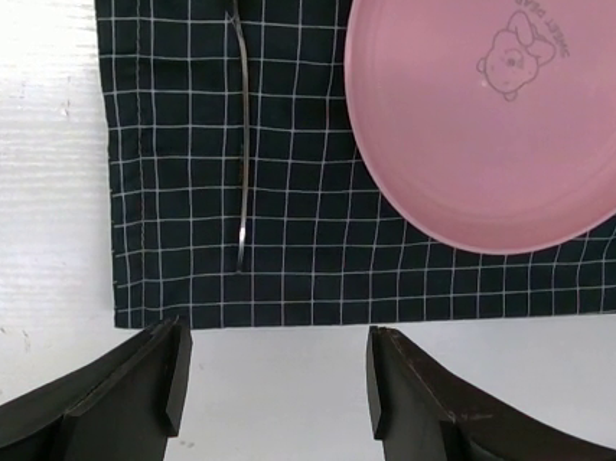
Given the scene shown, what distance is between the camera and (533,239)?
319 millimetres

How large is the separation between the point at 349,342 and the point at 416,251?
0.231ft

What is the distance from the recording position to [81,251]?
298mm

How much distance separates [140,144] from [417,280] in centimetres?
17.5

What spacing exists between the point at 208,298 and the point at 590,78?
24.1 cm

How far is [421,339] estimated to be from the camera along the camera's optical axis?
1.179 ft

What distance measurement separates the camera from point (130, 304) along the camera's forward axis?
30.2cm

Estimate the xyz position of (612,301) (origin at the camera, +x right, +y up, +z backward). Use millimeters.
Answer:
(198, -47, -368)

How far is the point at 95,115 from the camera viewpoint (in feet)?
0.907

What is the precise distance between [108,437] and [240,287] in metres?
0.224

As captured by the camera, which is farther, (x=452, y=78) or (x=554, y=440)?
(x=452, y=78)

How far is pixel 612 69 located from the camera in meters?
0.313

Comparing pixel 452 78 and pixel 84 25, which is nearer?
pixel 84 25

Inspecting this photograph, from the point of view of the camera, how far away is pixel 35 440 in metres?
0.070

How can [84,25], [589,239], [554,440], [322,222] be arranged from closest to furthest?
[554,440], [84,25], [322,222], [589,239]

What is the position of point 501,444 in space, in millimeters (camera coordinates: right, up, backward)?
(25, -27, -71)

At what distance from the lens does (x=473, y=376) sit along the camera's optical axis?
380mm
